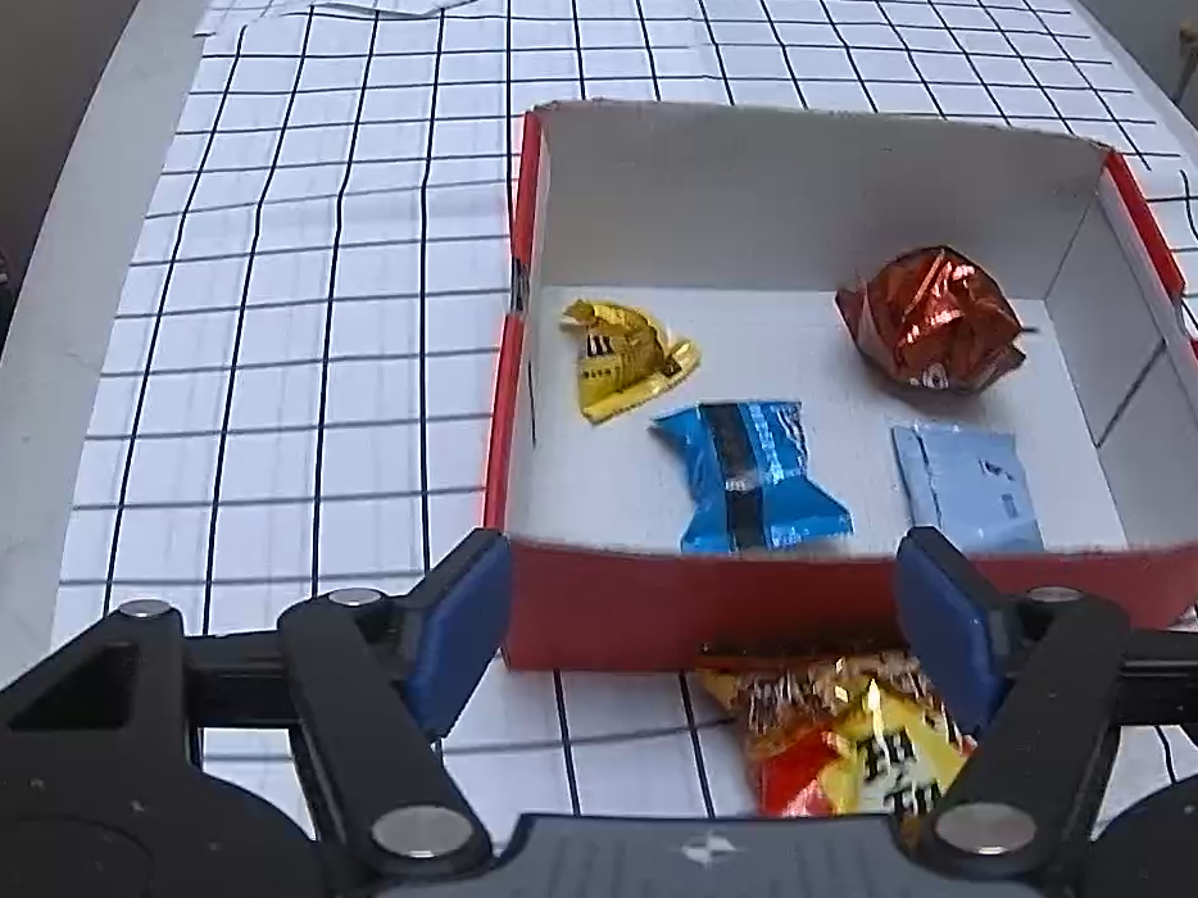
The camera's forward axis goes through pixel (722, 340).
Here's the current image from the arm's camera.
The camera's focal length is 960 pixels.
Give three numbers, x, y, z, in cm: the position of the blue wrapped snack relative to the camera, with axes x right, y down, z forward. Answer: (1.7, 6.3, 37.8)
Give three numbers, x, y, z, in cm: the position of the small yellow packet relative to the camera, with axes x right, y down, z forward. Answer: (-3.8, 1.6, 42.4)
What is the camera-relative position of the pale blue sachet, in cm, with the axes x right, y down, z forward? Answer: (11.6, 7.2, 40.9)
